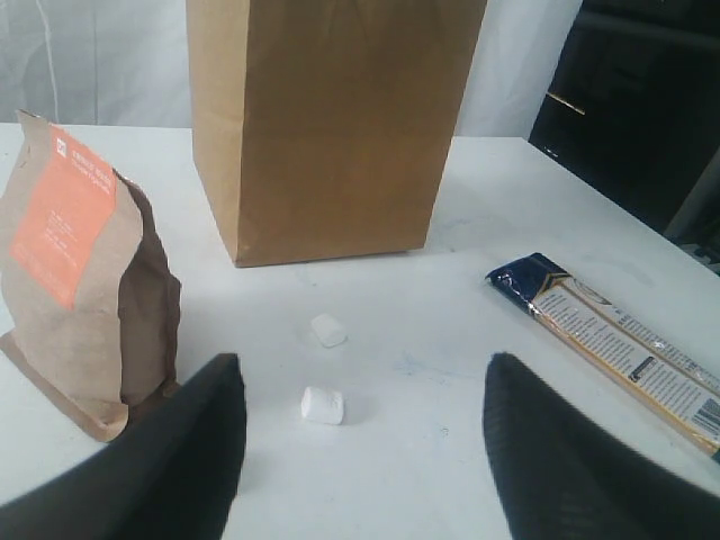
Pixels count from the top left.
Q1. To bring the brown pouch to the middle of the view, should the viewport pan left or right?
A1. left

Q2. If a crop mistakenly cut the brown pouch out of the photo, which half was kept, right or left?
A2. right

